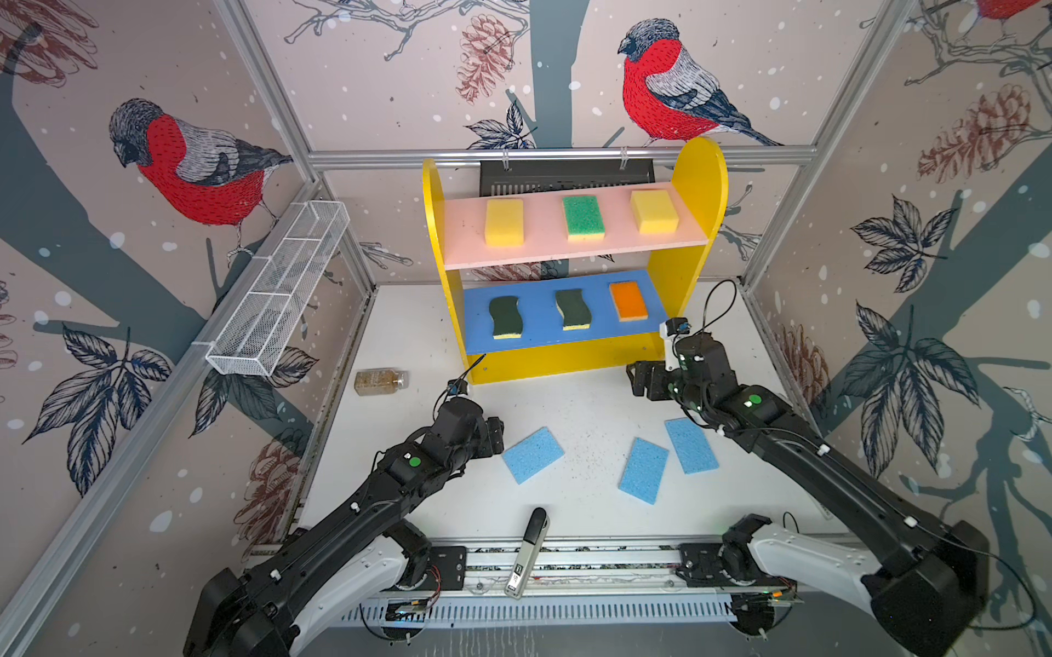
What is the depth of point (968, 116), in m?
0.61
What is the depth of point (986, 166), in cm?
58.0
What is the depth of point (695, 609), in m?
0.71
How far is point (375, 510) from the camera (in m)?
0.51
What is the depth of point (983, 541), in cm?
39.8
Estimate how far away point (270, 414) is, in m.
0.84
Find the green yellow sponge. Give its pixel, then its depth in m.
(584, 223), 0.739 m
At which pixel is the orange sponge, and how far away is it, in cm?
(630, 305), 96.7 cm
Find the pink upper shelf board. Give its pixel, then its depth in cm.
(544, 228), 75.8 cm
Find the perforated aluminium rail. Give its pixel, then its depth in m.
(678, 610), 0.705 m
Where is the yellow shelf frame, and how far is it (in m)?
(708, 186), 0.685 m
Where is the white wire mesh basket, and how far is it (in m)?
(251, 342), 0.708 m
